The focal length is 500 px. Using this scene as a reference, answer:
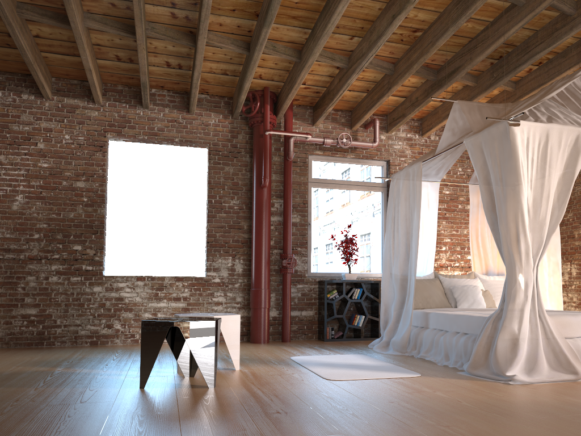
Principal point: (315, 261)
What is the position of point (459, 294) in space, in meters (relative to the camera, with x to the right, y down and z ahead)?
(1.71, 0.39, 5.90)

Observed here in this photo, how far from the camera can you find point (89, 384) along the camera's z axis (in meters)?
3.75

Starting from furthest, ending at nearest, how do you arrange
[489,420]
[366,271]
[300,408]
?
[366,271] > [300,408] > [489,420]

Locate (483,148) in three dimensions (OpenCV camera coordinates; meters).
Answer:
(1.48, -1.00, 4.42)

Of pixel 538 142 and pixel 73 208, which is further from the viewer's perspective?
pixel 73 208

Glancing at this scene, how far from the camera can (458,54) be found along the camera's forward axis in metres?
5.78

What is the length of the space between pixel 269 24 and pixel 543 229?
10.2 feet

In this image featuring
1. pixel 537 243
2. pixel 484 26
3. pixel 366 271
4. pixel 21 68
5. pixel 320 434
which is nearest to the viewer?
pixel 320 434

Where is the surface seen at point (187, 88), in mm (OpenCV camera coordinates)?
(-1711, -2300, 6655)

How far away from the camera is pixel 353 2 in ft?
16.0

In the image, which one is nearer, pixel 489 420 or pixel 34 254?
pixel 489 420

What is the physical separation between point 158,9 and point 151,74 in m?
1.42

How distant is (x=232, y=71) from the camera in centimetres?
622

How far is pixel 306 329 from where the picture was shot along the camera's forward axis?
710cm

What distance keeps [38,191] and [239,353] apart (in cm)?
368

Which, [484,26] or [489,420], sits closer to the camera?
[489,420]

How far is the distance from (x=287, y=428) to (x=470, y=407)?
46.3 inches

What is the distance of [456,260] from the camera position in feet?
25.8

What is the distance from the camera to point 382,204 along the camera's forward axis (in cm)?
765

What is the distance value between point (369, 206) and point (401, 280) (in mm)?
2105

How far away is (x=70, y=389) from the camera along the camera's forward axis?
11.7 feet

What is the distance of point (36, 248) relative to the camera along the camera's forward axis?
6.17 metres

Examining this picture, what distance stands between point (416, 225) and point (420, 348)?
4.34ft
